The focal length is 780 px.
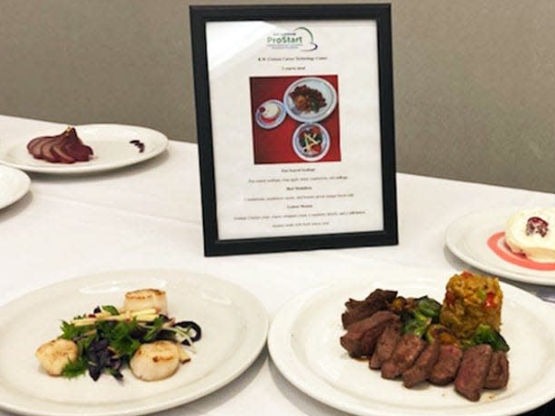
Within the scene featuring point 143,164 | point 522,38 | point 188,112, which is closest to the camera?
point 143,164

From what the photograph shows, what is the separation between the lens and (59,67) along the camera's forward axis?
11.8 ft

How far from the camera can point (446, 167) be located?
112 inches

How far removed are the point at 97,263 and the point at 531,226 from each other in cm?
66

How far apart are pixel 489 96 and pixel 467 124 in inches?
5.0

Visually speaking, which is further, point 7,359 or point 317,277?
point 317,277

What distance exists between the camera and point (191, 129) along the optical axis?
336 centimetres

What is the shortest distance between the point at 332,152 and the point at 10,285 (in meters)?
0.52

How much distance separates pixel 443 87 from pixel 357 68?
1.60m

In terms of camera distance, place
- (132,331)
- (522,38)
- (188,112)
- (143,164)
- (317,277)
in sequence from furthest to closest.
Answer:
(188,112) → (522,38) → (143,164) → (317,277) → (132,331)

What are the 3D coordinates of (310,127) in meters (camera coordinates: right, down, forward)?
(0.05, -0.13, 1.23)

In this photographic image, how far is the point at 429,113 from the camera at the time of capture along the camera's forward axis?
281 centimetres

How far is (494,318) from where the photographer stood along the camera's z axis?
90 cm

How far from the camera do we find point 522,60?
2.59m

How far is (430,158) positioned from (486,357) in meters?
2.08

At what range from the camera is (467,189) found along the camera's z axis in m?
1.50

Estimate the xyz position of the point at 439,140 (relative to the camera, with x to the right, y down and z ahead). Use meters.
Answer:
(0.58, -0.24, 2.82)

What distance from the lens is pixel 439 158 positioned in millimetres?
2845

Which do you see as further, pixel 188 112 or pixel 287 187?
pixel 188 112

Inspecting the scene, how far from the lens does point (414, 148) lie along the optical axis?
2882 millimetres

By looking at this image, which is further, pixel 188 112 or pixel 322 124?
pixel 188 112

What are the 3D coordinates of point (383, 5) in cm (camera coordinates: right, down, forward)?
(16, -31, 121)

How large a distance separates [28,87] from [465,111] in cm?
208
